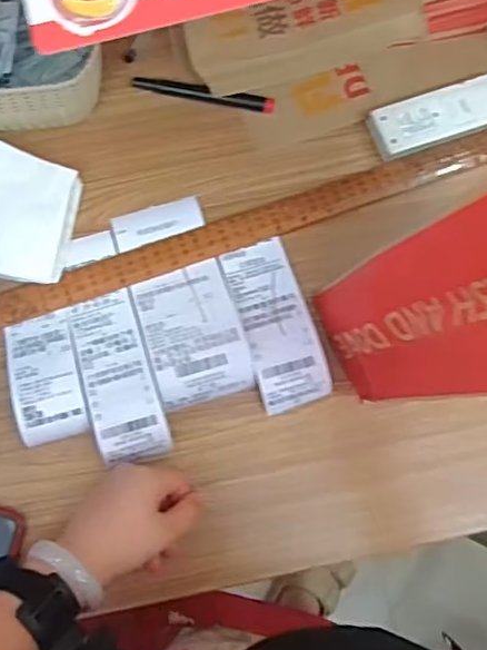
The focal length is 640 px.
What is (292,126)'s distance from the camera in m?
0.582

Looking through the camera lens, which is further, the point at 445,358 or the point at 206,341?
the point at 206,341

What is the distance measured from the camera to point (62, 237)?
53.8 cm

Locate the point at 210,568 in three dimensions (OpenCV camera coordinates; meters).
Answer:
(-0.029, 0.189, 0.526)

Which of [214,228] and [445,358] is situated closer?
[445,358]

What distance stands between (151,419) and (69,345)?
3.68 inches

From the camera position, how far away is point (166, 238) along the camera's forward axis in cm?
56.0

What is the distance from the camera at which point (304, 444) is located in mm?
566

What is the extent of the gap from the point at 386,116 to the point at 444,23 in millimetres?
92

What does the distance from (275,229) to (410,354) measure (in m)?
0.167

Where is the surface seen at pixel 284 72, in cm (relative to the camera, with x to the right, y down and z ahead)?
(3.6, -23.2, 58.1)

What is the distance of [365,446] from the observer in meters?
0.569

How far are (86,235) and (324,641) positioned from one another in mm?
357

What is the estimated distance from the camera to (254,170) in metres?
0.577

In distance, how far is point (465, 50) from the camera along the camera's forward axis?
2.038 ft

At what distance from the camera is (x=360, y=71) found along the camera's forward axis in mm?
596

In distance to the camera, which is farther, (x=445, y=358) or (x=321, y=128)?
(x=321, y=128)

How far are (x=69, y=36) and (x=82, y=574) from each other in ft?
1.126

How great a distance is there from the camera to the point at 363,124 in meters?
0.583

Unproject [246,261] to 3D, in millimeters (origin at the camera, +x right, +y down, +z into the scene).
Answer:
(0, -57, 558)

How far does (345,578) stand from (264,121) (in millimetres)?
940
